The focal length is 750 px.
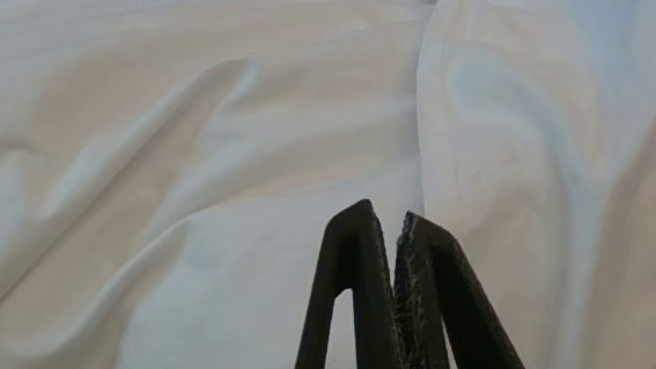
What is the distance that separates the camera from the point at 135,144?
1.016ft

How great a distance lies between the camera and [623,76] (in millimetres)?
303

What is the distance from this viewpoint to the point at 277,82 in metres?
0.32

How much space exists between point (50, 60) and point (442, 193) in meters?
0.18

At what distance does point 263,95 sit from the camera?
0.32 m

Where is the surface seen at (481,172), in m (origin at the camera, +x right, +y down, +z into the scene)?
(0.056, -0.004, 0.277)

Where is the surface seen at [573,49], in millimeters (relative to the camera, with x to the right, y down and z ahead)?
(107, -58, 336)

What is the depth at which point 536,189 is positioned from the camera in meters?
0.28

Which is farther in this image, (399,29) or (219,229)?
(399,29)

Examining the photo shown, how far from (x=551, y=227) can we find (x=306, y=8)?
0.18m

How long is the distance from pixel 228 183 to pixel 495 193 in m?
0.11

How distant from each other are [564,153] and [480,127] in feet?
0.11

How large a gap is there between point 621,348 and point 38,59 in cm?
26.1

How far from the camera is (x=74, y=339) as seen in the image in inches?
11.36

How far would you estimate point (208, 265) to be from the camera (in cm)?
28.7

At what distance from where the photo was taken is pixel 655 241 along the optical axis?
0.27m

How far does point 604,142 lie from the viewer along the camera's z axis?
11.04 inches

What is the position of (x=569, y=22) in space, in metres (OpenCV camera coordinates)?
(0.113, -0.075, 0.359)
